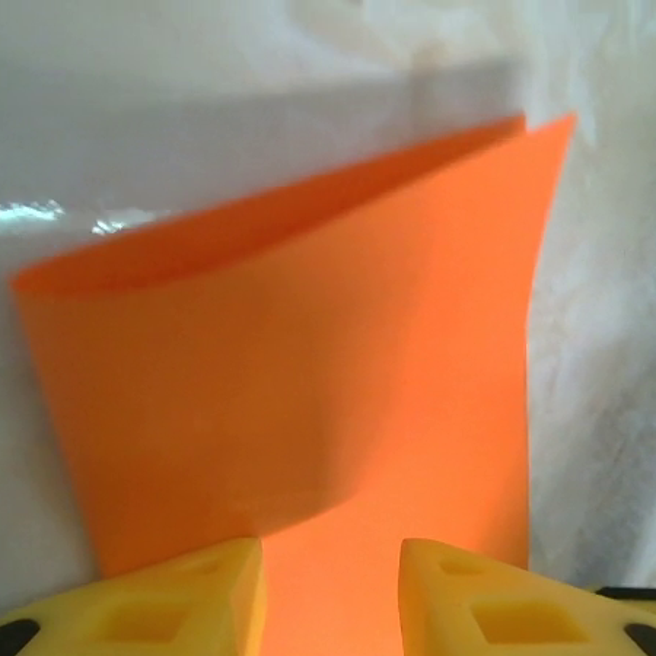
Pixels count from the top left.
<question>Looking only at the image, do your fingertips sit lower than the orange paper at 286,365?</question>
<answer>yes</answer>
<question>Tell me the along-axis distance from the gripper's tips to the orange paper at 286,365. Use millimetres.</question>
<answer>7 millimetres</answer>
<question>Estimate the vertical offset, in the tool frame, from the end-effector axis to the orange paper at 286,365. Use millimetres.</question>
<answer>33 millimetres up</answer>
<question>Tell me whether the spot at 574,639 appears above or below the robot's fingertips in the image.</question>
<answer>below</answer>
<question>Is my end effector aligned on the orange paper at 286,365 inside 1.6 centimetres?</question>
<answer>no</answer>
